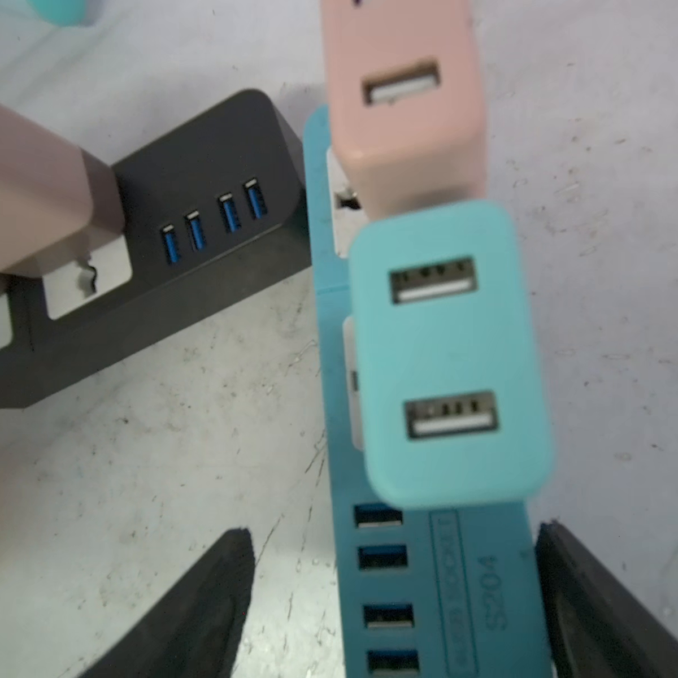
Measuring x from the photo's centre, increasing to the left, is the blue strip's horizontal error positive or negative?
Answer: negative
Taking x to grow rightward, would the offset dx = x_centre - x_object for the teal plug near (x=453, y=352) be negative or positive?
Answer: negative
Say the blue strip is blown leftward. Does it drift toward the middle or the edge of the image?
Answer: the middle
